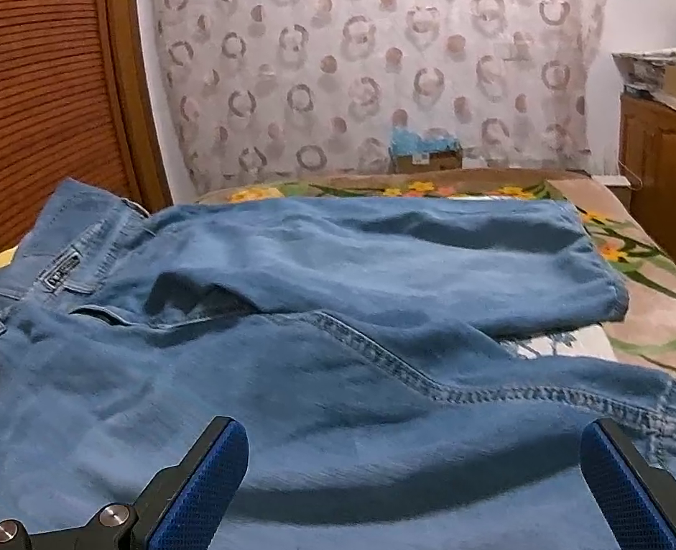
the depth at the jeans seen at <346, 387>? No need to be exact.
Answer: approx. 10 inches
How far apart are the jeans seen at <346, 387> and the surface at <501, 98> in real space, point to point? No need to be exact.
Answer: approx. 88 inches
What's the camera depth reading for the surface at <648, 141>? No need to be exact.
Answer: approx. 66 inches
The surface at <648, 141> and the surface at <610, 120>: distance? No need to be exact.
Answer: approx. 15 inches
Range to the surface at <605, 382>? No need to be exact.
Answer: approx. 9 inches
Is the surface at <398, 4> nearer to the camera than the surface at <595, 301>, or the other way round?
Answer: the surface at <595, 301>
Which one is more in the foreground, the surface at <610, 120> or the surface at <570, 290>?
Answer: the surface at <570, 290>
